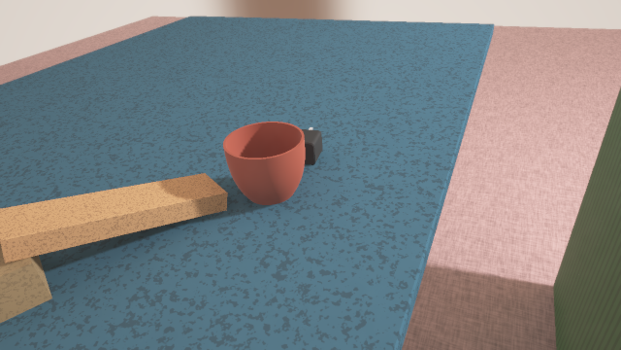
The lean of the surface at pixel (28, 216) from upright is 77 deg.
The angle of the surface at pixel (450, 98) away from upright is 90 deg.
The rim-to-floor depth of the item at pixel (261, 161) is 6.6 cm.
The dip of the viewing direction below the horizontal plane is 32 deg.
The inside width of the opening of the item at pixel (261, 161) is 8.5 cm.
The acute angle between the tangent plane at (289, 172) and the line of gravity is 6 deg.
